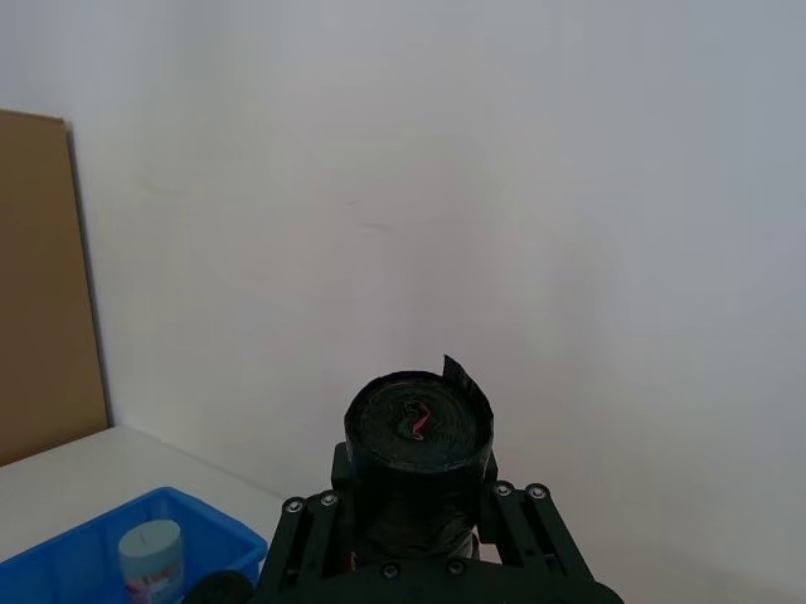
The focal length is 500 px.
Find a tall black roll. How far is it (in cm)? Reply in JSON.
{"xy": [418, 427], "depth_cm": 13.9}
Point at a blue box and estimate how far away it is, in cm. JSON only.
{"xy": [71, 569], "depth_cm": 46.1}
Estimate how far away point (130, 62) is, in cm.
64.7
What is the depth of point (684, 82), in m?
0.319
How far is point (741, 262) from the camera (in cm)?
31.8
